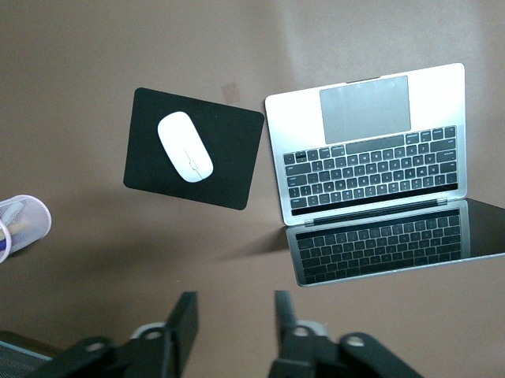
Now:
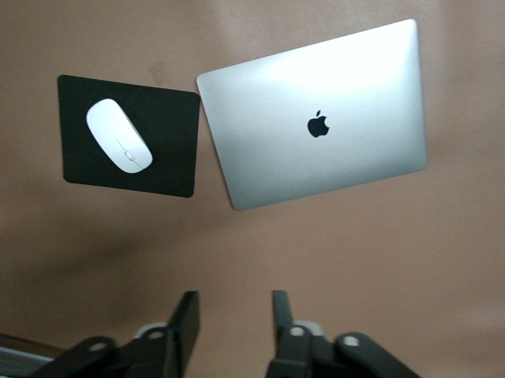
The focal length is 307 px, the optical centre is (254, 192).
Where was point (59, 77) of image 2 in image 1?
[137, 89]
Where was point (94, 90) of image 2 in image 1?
[167, 103]
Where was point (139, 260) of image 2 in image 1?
[183, 269]
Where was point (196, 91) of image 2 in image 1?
[262, 111]
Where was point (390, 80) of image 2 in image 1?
[439, 115]
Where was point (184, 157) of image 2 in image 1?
[242, 171]
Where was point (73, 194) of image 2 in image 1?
[130, 199]
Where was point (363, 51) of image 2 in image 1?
[416, 87]
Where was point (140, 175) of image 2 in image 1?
[197, 185]
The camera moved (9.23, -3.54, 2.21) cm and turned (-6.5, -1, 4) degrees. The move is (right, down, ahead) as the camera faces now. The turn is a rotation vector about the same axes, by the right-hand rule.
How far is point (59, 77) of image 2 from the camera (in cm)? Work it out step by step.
In image 1: (137, 89)
Lens distortion: small
Corrected for the turn = (137, 89) rotated by (6.5, 1, -4) degrees = (130, 58)
Parallax in x = 130 − 59 = 71 px
Pixels from centre = 130 − 254 = -124 px
Depth = (focal length × move right − pixels from centre × move ahead) / parallax = (307 × 9.23 − (-124) × 2.21) / 71 = (2833.61 − (-274.04)) / 71 = 3107.65 / 71 = 43.8 cm
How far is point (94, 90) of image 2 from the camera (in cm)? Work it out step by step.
In image 1: (167, 103)
Lens distortion: small
Corrected for the turn = (167, 103) rotated by (6.5, 1, -4) degrees = (162, 71)
Parallax in x = 162 − 94 = 68 px
Pixels from centre = 162 − 254 = -92 px
Depth = (focal length × move right − pixels from centre × move ahead) / parallax = (307 × 9.23 − (-92) × 2.21) / 68 = (2833.61 − (-203.32)) / 68 = 3036.93 / 68 = 44.7 cm
